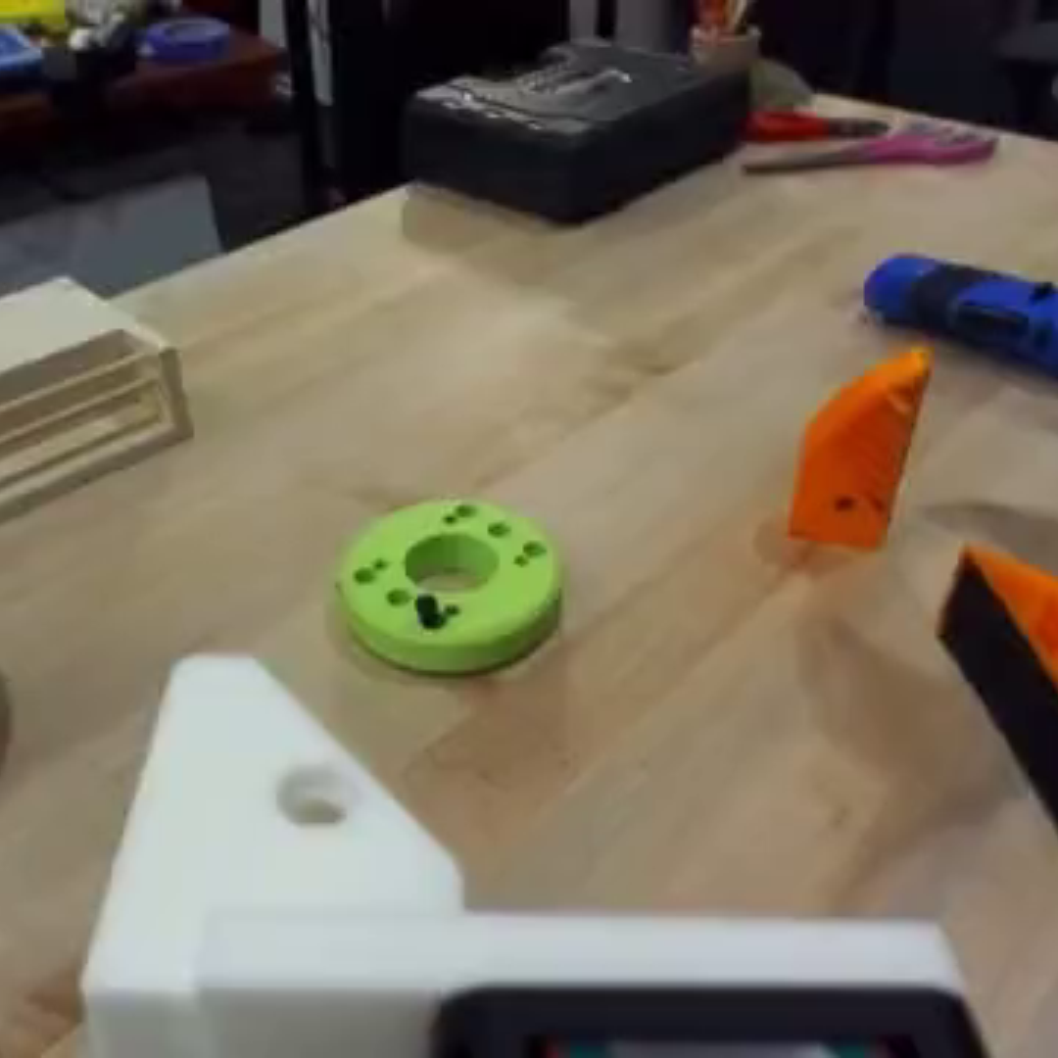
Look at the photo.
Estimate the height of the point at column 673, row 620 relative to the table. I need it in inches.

It's 0.0 in up.

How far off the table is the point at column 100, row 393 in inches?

It's 1.2 in up.

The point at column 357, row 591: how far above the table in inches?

It's 0.8 in up.

